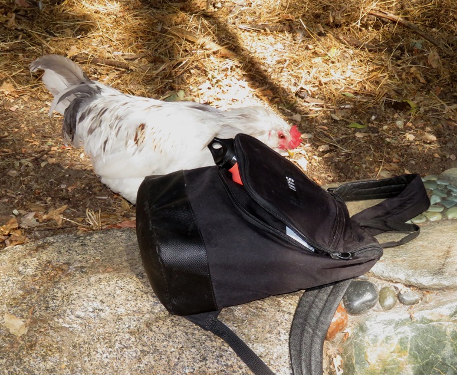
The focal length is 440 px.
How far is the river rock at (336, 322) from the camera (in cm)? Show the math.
Opposite edges: (342, 305), (327, 340)
Physical size: about 16.9 cm
Size in the image = sqrt((342 - 327)^2 + (340 - 305)^2) = 38 px
Depth = focal length * physical size / size in the image = 440 * 16.9 / 38 = 195.7 cm
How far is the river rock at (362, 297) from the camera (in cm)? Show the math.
Opposite edges: (357, 279), (357, 315)
Physical size: about 16.3 cm
Size in the image = 315 - 279 = 36 px
Depth = focal length * physical size / size in the image = 440 * 16.3 / 36 = 199.2 cm
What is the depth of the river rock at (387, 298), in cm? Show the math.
Opposite edges: (387, 286), (387, 310)
Physical size: about 11.2 cm
Size in the image = 310 - 286 = 24 px
Depth = focal length * physical size / size in the image = 440 * 11.2 / 24 = 205.3 cm
